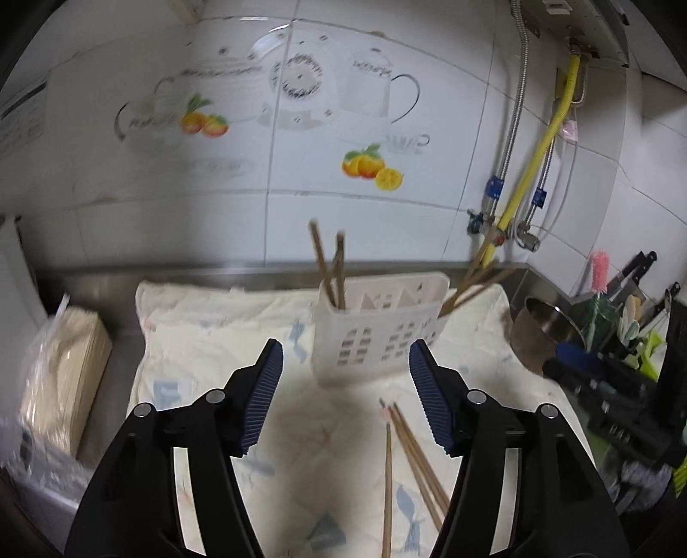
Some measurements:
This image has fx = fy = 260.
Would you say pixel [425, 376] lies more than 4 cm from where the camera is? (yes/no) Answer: Yes.
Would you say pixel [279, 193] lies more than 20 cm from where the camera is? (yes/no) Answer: Yes.
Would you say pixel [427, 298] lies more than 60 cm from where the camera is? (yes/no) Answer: No.
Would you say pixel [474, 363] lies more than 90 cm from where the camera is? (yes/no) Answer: No.
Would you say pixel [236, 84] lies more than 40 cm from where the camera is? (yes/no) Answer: No.
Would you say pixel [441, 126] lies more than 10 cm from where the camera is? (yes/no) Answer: Yes.
